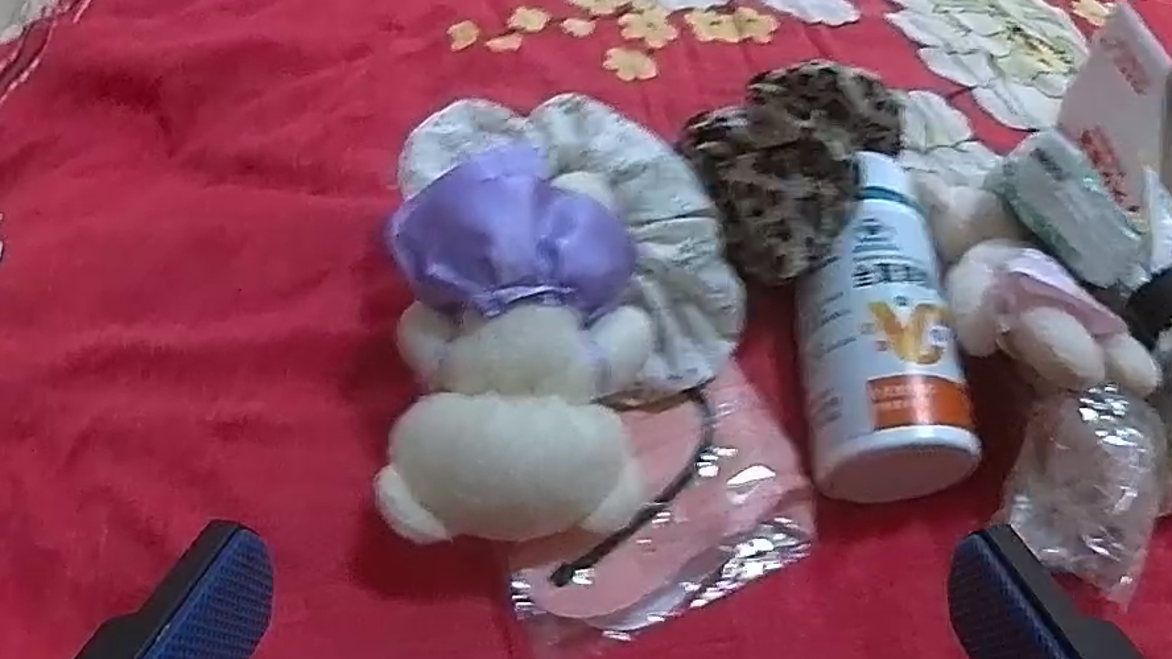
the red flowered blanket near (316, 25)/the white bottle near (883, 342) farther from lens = red flowered blanket
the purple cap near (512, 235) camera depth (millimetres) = 194
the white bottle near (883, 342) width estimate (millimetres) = 47
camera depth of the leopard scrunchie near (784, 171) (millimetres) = 246
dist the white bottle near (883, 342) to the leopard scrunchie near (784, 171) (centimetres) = 6.1
